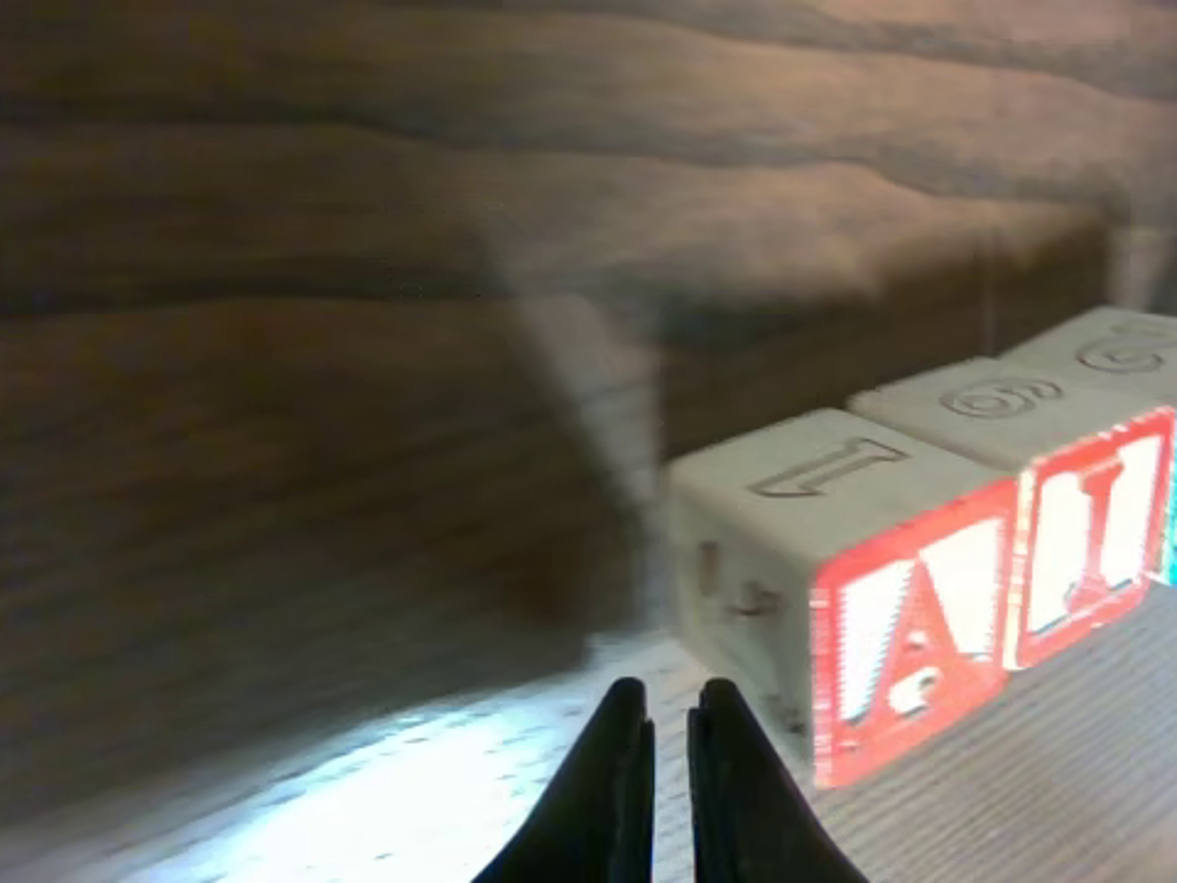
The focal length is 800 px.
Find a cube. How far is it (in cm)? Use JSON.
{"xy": [1077, 437], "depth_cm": 9.3}
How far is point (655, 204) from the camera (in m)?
0.09
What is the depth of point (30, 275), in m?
0.06
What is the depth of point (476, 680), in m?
0.10
